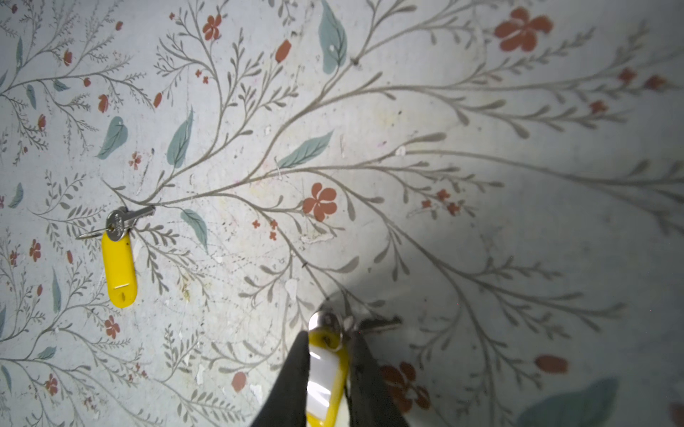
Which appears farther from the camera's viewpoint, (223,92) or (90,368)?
(90,368)

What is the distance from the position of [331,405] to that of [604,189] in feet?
0.39

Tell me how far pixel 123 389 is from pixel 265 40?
21.2 cm

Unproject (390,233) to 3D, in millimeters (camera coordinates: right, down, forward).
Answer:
(24, 10, 95)

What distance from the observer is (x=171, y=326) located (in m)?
0.14

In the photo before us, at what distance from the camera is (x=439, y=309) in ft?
0.29

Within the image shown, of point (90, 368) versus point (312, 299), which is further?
point (90, 368)

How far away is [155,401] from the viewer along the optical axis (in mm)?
141

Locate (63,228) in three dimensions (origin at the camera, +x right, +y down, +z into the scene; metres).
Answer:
(-0.195, 0.014, 0.176)

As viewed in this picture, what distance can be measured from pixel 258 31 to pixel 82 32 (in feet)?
0.50

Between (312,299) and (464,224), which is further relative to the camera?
(312,299)

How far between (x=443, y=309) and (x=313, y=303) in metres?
0.05

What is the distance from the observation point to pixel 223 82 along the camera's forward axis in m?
0.12

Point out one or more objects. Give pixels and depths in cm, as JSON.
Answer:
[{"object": "free key", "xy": [118, 270], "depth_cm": 14.9}, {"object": "gripped key", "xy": [326, 380], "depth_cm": 9.8}]

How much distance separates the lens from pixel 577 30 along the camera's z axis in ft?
0.25

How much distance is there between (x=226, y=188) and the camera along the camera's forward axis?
4.86 inches

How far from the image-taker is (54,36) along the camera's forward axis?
18.0cm

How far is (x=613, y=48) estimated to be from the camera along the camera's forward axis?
72mm
